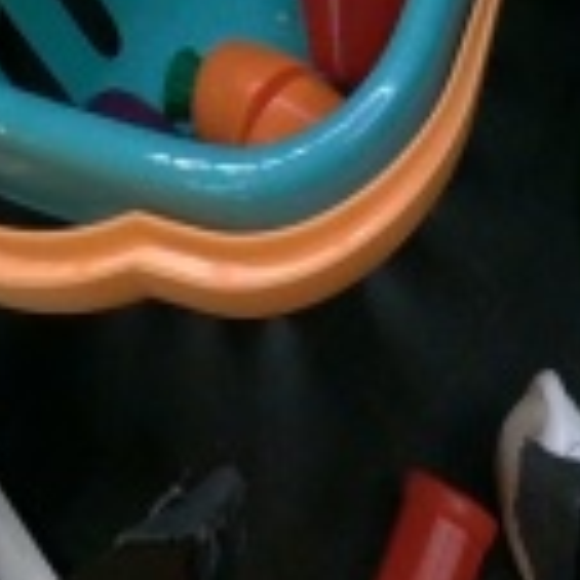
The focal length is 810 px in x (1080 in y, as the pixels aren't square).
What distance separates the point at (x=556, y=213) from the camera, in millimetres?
That's 298 millimetres.
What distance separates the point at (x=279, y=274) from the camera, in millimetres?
That's 168 millimetres.
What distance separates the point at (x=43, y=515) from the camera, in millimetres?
That's 298 millimetres.
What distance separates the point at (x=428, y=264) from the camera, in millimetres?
That's 300 millimetres.
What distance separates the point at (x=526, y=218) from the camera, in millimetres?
That's 300 millimetres.
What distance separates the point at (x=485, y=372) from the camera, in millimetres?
That's 283 millimetres.
